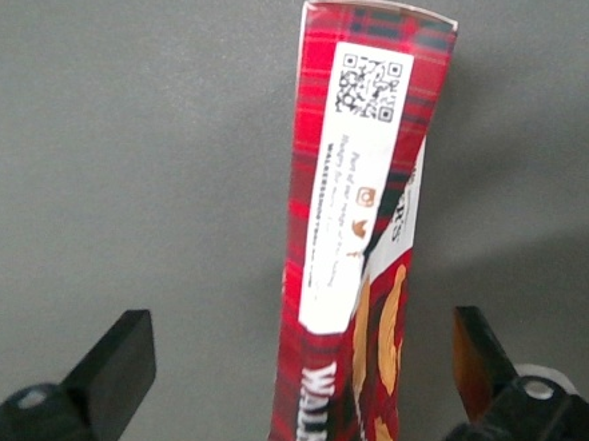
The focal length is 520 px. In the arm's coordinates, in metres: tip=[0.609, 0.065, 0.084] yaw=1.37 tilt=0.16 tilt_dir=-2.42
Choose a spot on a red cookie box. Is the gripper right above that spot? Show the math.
Red cookie box: pixel (361, 246)
Spot straight below the gripper: (299, 311)
Gap right in the image: about 0.023 m
Gap up in the image: about 0.029 m
Image right, in the arm's axes = (cos(yaw), sin(yaw)) = (cos(1.37), sin(1.37)) = (0.199, 0.980)
Image up, in the arm's axes = (-sin(yaw), cos(yaw)) = (-0.980, 0.199)
Move = gap right * image right + gap up * image up = 0.023 * (0.199, 0.980) + 0.029 * (-0.980, 0.199) = (-0.024, 0.028) m
Goal = tip + move = (0.609, 0.065) + (-0.024, 0.028) = (0.585, 0.093) m
Distance to move = sqrt((-0.024)^2 + 0.028^2) = 0.037 m
Lined up (within 0.02 m)? 0.037 >= 0.02, so no
